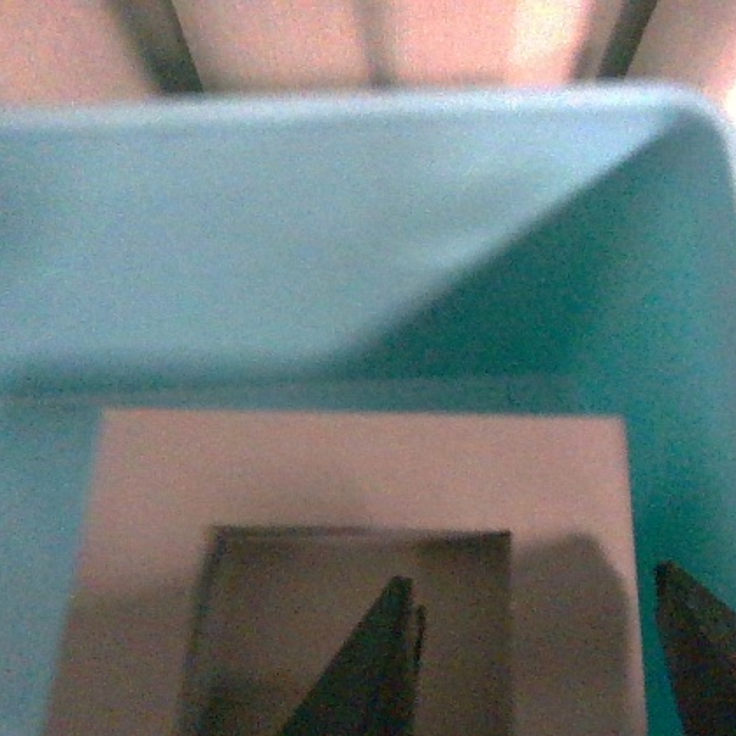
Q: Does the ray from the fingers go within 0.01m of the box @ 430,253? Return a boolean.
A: false
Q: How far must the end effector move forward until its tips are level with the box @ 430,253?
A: about 0.074m
